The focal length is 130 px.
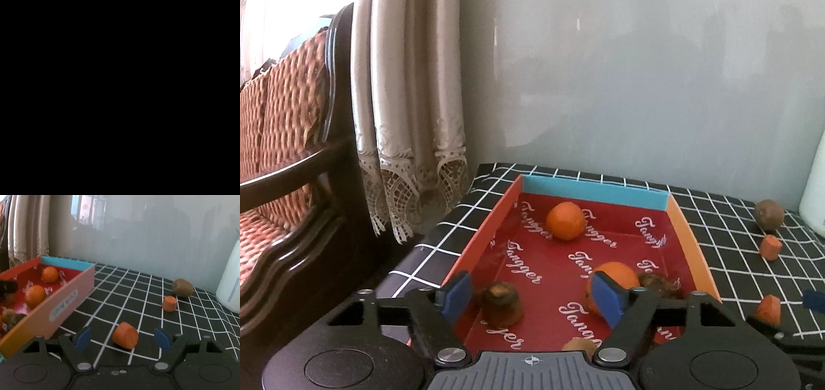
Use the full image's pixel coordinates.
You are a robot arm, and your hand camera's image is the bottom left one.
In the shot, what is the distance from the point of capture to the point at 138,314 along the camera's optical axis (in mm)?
237

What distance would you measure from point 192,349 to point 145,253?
399mm

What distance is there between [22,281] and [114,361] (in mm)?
270

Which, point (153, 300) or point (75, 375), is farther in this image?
point (153, 300)

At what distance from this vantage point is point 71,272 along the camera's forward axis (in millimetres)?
289

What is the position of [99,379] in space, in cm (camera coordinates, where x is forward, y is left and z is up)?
(4.6, 0.9, -3.7)

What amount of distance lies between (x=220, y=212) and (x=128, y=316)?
452 millimetres

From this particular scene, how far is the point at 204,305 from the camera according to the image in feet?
0.973

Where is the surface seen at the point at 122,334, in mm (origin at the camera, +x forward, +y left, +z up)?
(155, -3, -52)

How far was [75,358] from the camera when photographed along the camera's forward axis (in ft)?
0.198

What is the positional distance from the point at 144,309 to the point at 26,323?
0.676 feet

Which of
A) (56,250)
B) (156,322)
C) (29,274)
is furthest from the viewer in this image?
(56,250)

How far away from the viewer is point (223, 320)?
24.1 cm

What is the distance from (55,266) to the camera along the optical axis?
294 millimetres

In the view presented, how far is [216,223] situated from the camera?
0.306 metres

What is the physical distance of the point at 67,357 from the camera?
0.203ft

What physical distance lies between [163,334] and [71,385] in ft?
0.264

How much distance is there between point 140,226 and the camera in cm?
40.0

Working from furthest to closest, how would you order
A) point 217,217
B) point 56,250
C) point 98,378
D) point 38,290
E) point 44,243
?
1. point 56,250
2. point 44,243
3. point 217,217
4. point 38,290
5. point 98,378

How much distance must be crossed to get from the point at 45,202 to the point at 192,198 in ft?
1.830

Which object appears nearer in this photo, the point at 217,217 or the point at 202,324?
the point at 202,324

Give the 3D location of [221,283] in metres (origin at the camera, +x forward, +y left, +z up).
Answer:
(0.323, -0.316, 0.031)

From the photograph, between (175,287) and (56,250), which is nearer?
(175,287)
